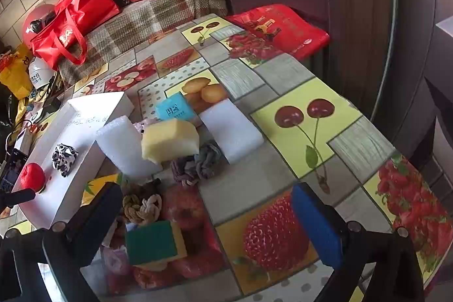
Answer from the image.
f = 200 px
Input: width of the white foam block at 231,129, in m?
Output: 0.049
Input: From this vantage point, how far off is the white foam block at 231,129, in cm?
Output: 25.2
